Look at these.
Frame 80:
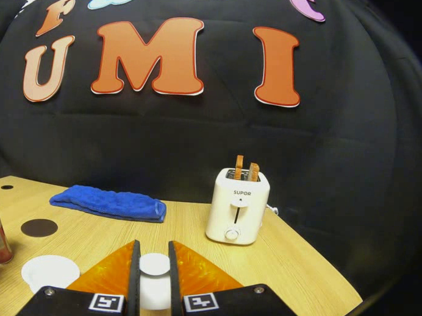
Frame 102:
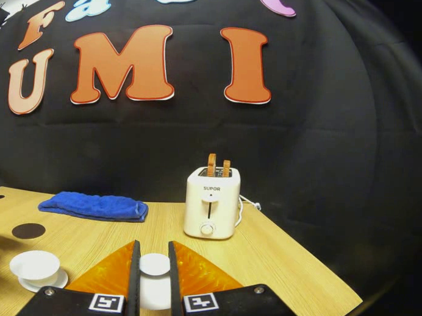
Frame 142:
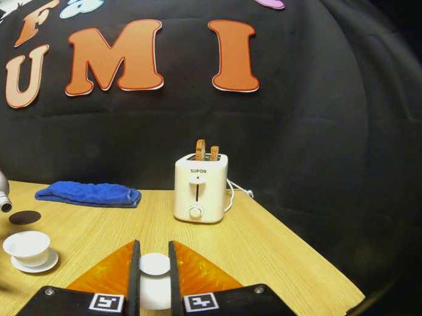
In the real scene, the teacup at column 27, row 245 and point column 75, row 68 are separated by 26.4 inches, point to point.
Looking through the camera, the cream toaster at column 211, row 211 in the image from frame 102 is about 15.8 inches away.
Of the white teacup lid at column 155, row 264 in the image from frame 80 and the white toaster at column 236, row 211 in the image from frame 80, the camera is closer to the white teacup lid.
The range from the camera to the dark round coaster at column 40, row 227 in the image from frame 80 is 11.4 inches.
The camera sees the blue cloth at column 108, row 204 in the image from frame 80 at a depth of 18.7 inches.
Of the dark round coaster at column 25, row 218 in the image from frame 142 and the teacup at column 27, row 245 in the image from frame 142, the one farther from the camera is the dark round coaster.
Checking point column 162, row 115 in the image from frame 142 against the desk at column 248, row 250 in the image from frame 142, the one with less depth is the desk at column 248, row 250 in the image from frame 142.
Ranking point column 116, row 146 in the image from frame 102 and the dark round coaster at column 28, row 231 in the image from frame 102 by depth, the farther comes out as point column 116, row 146 in the image from frame 102.
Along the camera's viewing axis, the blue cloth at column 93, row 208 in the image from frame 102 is 18.8 inches out.
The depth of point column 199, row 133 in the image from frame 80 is 22.3 inches.
